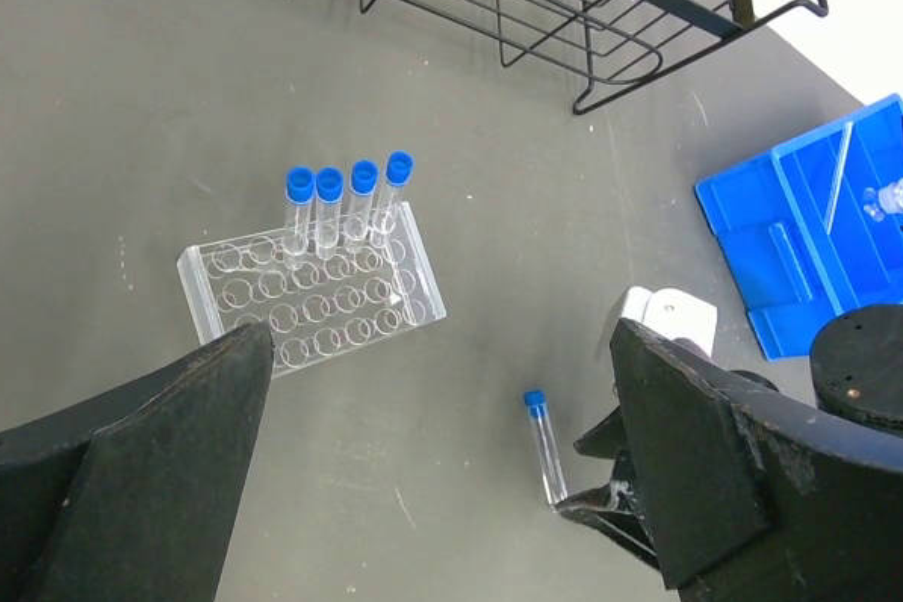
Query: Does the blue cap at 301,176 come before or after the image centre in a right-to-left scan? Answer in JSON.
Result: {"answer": "after"}
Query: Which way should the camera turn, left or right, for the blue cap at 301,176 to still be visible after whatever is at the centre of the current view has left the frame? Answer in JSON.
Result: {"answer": "left"}
